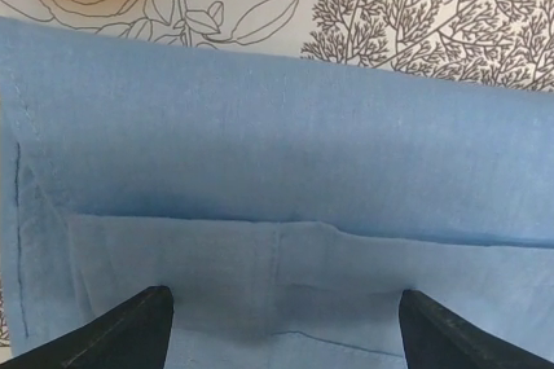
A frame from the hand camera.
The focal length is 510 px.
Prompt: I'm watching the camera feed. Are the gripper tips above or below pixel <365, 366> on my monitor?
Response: above

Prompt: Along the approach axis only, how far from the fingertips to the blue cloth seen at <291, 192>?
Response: 2.4 cm

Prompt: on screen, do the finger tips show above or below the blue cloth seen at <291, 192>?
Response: below

